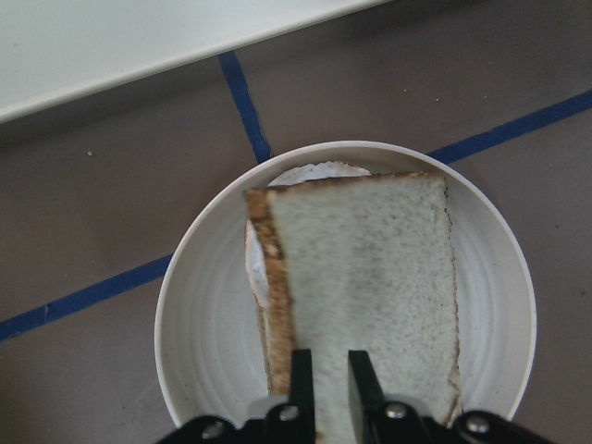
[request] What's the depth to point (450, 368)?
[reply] 0.22 metres
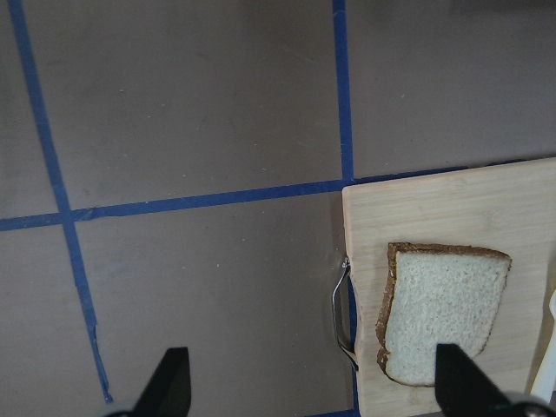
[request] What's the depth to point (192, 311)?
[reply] 0.37 metres
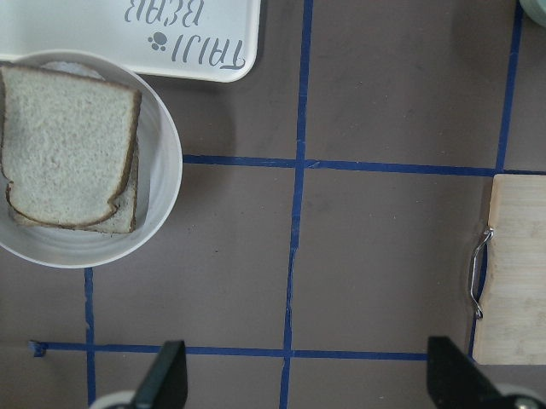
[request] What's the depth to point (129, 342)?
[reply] 0.49 metres
